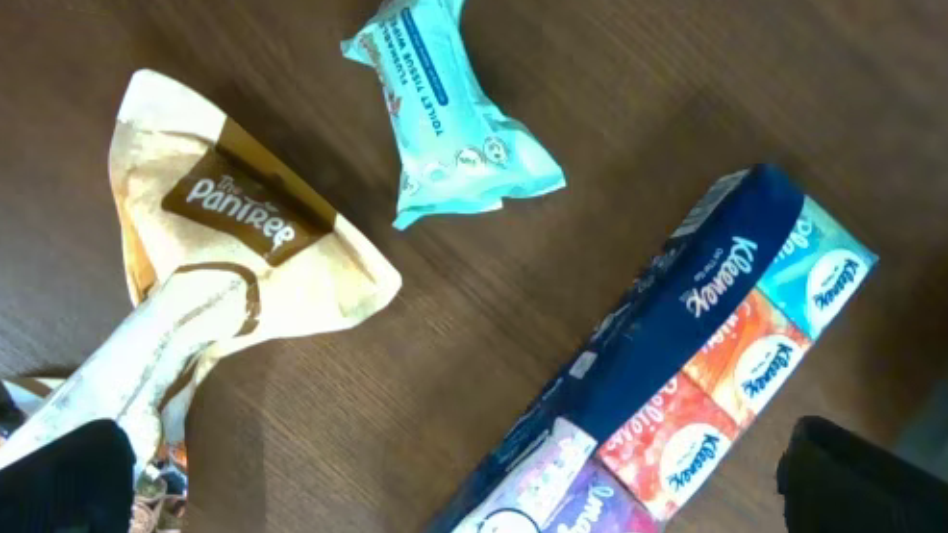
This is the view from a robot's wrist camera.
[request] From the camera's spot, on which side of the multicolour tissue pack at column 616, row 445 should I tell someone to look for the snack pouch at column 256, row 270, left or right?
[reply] Left.
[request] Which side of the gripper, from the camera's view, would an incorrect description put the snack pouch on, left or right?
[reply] Right.
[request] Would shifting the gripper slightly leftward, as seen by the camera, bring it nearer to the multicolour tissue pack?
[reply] No.
